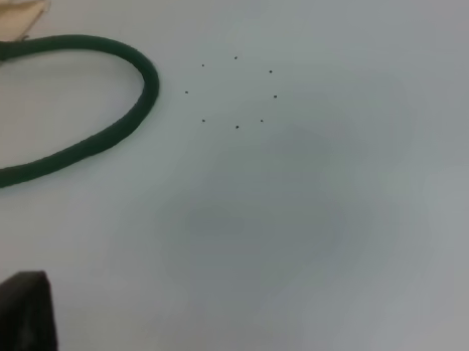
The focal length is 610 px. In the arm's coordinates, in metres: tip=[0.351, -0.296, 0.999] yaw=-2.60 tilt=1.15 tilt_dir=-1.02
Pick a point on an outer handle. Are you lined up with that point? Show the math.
Outer handle: at (99, 142)
Going straight down, the gripper lands: below the image
Gap right in the image ~ -0.124 m
Gap up in the image ~ 0.277 m
Image right, in the arm's axes = (cos(yaw), sin(yaw)) = (cos(-2.60), sin(-2.60)) = (-0.857, -0.516)
Image up, in the arm's axes = (-sin(yaw), cos(yaw)) = (0.516, -0.857)
Move = gap right * image right + gap up * image up = -0.124 * (-0.857, -0.516) + 0.277 * (0.516, -0.857) = (0.249, -0.173) m
Target = tip + move = (0.351, -0.296) + (0.249, -0.173) = (0.600, -0.469) m
Length of the move = sqrt(0.249**2 + (-0.173)**2) = 0.303 m
Lined up (within 0.02 m)? 0.303 >= 0.02, so no
